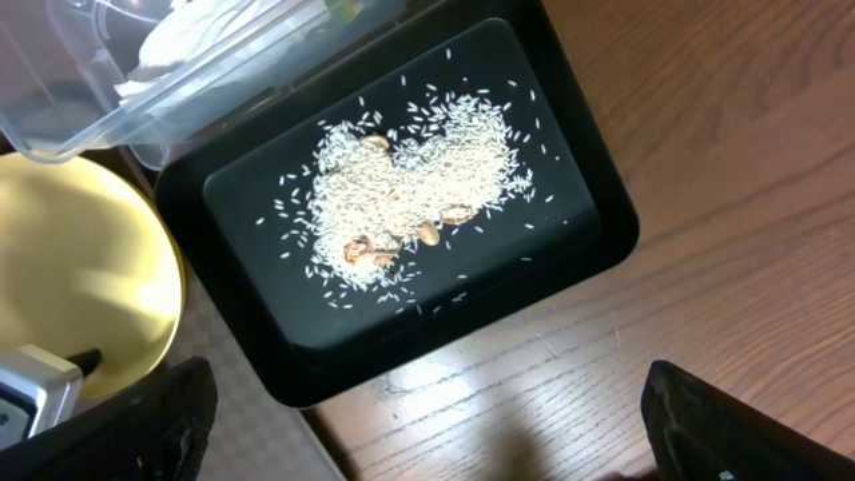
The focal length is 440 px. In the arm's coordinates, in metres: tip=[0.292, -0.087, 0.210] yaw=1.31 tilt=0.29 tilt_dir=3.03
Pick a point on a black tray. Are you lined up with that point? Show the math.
Black tray: at (587, 254)
Spot straight below the gripper: (438, 245)
Gap right in the picture ≈ 0.103 m
Gap up in the picture ≈ -0.003 m
Picture right, in the arm's axes = (cos(yaw), sin(yaw)) = (cos(1.31), sin(1.31)) = (0.258, 0.966)
Picture up, in the arm's axes = (-sin(yaw), cos(yaw)) = (-0.966, 0.258)
Move = gap right · picture right + gap up · picture up = 0.103 · (0.258, 0.966) + (-0.003) · (-0.966, 0.258) = (0.029, 0.099) m
Target = tip + move = (0.292, -0.087) + (0.029, 0.099) = (0.321, 0.012) m
Length of the move = √(0.029² + 0.099²) = 0.103 m
Lined up (within 0.02 m)? 0.103 ≥ 0.02, so no
